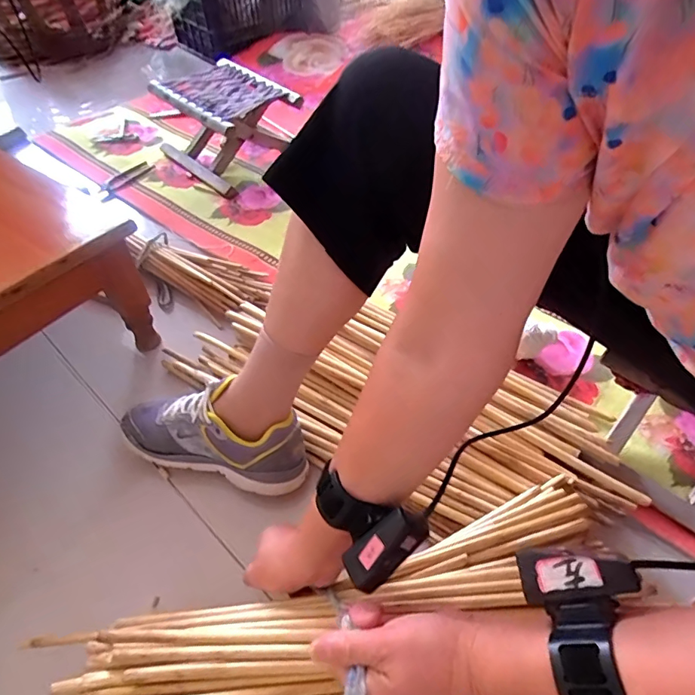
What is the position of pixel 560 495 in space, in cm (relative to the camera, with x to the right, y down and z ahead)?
(22.5, 15.6, 49.4)

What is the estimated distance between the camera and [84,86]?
142.2 cm

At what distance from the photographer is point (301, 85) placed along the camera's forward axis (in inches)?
54.88

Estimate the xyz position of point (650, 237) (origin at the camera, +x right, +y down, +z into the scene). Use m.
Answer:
(0.159, -0.058, 0.246)

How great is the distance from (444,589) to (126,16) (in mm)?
1936

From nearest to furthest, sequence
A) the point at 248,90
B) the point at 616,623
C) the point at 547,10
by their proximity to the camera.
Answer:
the point at 547,10, the point at 616,623, the point at 248,90

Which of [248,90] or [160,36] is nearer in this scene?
[248,90]

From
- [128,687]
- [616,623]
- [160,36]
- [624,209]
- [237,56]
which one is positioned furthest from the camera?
[160,36]

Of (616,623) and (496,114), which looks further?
(616,623)

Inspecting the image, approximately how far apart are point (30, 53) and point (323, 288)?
1500 millimetres

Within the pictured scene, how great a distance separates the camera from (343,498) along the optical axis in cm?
38.0

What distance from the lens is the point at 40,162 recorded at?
119.9 centimetres

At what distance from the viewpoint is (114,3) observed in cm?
150.8

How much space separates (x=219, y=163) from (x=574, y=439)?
0.911m

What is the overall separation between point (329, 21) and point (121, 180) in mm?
1113

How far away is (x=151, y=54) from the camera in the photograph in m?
1.705

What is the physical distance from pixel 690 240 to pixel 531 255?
0.073 m

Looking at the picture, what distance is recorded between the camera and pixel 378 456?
1.194 feet

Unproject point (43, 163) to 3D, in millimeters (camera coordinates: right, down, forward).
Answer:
(-774, -469, 1190)

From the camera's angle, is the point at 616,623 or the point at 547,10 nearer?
the point at 547,10

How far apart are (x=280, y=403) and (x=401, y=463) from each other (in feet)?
0.765

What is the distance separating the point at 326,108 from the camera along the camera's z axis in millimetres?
421

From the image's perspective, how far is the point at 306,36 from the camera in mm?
1609
